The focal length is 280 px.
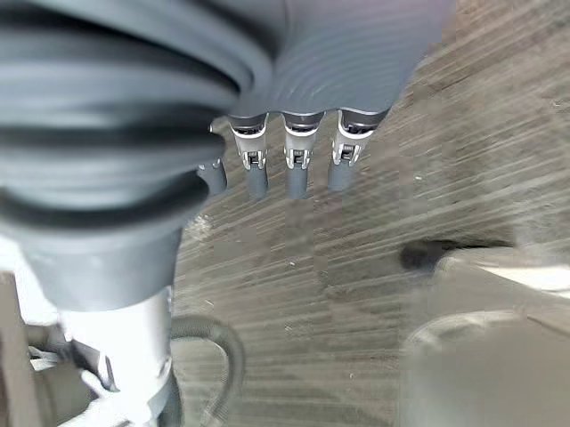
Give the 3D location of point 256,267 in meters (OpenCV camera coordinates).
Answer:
(-0.047, 0.112, 0.824)

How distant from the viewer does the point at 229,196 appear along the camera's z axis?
2.811 ft

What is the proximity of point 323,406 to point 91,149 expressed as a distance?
865 mm

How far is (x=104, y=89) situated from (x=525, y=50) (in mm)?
698

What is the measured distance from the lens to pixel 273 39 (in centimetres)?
6.1

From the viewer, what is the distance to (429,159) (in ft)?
1.87

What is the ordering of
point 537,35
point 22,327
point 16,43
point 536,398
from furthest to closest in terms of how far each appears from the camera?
point 537,35 > point 22,327 > point 536,398 > point 16,43

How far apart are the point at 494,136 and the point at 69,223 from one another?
661 mm

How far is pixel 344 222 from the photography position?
2.211ft

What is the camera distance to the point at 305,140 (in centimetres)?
15.3

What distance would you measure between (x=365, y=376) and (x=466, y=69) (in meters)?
0.69

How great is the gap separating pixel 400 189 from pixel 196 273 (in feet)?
2.24

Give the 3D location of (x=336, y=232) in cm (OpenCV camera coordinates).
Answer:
(15.8, 0.8, 68.8)

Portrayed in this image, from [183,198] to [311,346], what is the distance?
767 millimetres

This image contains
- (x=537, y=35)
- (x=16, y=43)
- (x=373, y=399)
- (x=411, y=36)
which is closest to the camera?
(x=16, y=43)

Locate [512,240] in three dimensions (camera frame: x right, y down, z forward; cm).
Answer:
(43.8, 2.0, 51.4)

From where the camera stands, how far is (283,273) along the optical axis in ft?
2.55

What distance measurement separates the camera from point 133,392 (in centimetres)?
7.6

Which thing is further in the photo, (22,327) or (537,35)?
(537,35)

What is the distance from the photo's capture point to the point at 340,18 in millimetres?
62

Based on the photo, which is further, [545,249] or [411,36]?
[545,249]

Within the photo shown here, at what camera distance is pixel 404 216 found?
23.71 inches

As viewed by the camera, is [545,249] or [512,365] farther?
[545,249]
